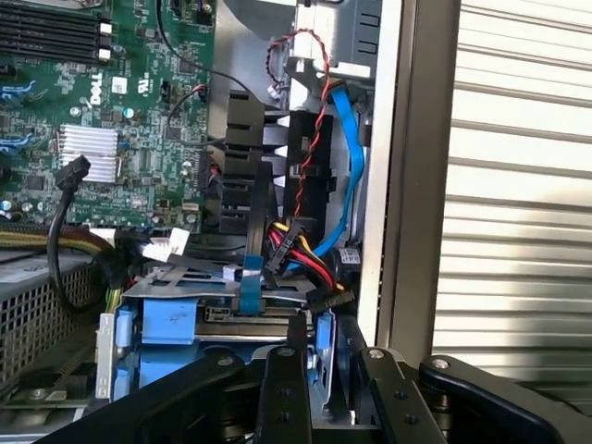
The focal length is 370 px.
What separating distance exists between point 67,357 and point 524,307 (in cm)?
44.5

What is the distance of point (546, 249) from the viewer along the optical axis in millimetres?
411

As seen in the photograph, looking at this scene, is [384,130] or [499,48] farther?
[499,48]

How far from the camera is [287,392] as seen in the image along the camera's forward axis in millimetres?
86

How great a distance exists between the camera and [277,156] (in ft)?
0.83

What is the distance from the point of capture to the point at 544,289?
41.4 centimetres

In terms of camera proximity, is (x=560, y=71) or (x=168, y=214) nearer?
(x=168, y=214)

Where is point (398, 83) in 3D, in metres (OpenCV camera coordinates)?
(0.054, -0.074, 0.189)

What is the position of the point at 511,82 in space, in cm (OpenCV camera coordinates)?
(23.3, -15.5, 39.0)

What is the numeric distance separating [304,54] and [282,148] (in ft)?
0.22

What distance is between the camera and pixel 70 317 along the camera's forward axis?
0.26m

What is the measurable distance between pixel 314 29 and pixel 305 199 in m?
0.12

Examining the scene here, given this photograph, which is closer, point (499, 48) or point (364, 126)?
point (364, 126)

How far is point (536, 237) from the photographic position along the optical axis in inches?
16.06

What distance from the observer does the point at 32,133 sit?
11.61 inches

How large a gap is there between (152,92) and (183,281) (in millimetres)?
177

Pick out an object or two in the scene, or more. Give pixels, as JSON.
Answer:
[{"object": "flat blue cable", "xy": [356, 158]}]

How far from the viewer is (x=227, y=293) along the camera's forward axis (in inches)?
8.07
